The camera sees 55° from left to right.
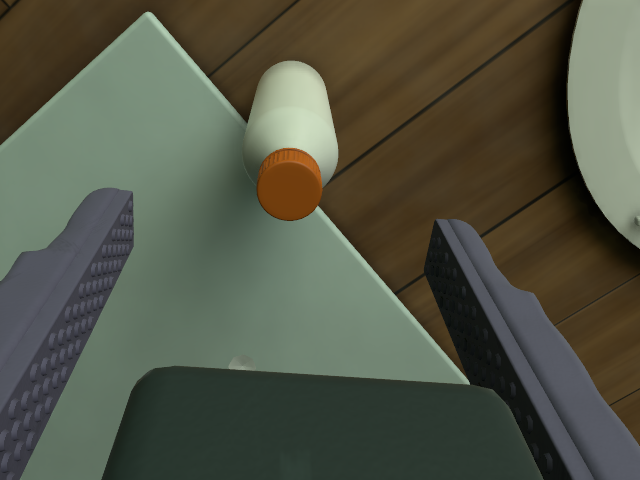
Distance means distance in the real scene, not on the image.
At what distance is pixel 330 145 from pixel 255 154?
36 millimetres

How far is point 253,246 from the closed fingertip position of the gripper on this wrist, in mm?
290

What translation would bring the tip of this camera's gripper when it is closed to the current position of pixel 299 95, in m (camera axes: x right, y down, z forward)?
(-0.001, -0.072, 0.147)

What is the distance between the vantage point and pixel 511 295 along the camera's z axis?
0.433 feet

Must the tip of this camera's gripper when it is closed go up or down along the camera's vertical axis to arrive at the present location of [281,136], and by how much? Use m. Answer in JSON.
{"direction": "up", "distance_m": 0.046}

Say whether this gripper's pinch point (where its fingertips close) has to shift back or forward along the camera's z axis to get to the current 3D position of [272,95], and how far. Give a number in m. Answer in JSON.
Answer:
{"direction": "forward", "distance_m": 0.153}

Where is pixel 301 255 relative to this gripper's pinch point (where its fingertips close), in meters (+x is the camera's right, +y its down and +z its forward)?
(-0.004, 0.014, 0.292)

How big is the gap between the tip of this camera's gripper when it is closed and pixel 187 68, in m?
0.27

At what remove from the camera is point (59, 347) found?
0.360 ft

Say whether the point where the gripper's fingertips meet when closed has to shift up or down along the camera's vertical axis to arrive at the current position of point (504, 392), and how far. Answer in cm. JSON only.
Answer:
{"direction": "down", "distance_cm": 3.0}

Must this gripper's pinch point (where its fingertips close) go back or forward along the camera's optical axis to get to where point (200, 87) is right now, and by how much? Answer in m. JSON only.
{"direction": "forward", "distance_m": 0.234}

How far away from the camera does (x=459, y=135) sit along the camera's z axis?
0.44 meters

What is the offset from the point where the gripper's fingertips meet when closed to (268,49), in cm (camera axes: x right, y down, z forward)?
(-2.4, -12.4, 23.7)

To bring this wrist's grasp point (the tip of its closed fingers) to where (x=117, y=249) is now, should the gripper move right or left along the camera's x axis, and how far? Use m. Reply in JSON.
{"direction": "left", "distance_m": 0.038}

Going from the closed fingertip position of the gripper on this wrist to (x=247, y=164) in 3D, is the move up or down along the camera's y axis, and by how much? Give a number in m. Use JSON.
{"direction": "up", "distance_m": 0.035}

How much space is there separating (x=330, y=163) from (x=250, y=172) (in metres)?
0.04

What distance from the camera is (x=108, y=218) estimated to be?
144 millimetres

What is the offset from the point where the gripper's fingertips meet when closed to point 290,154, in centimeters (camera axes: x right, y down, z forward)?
(-0.3, -3.4, 9.0)

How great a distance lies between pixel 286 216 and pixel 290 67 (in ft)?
0.51

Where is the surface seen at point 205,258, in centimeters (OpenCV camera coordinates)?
(-8.6, 1.4, 45.8)
